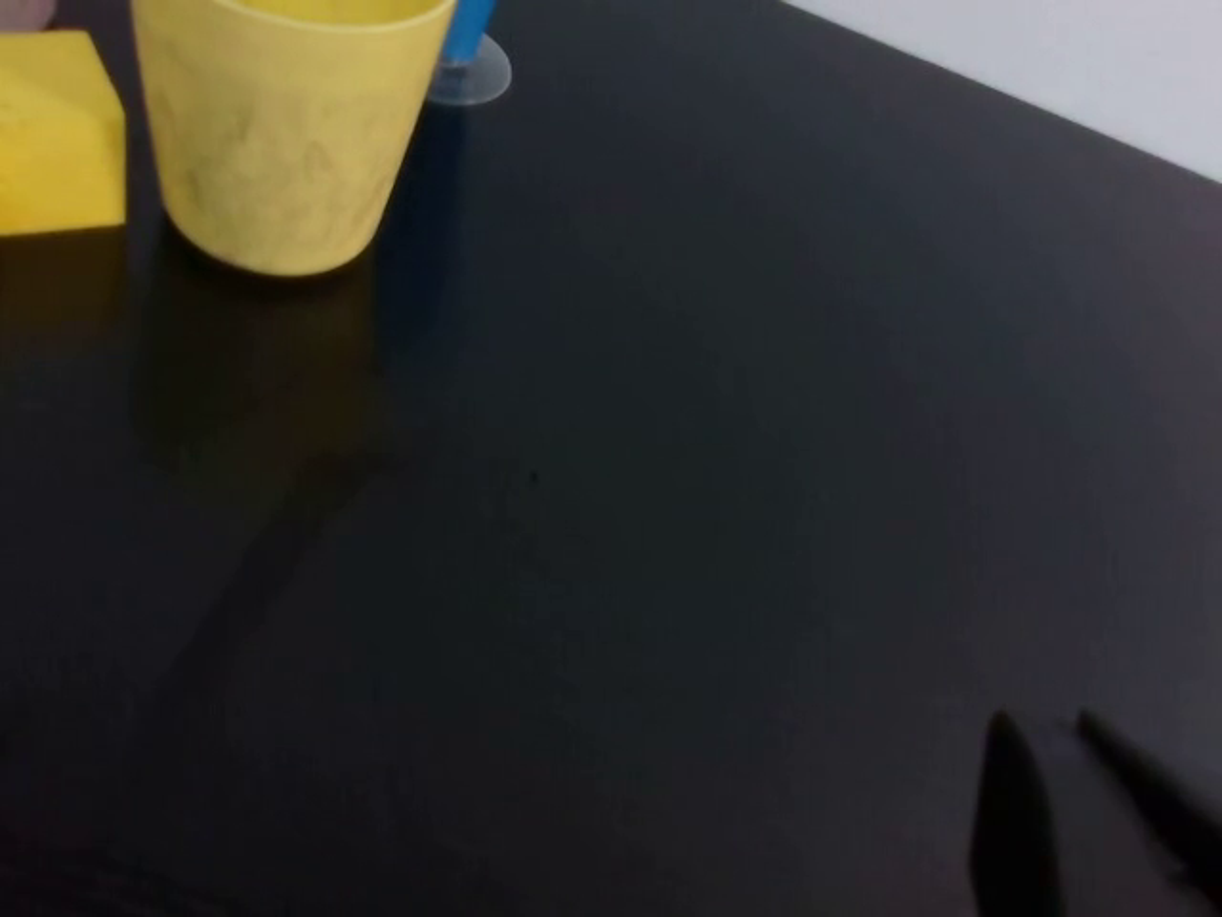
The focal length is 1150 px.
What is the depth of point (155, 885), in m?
0.221
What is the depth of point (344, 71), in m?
0.284
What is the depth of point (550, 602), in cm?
29.2
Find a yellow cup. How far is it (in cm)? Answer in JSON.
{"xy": [287, 104], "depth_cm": 28.9}
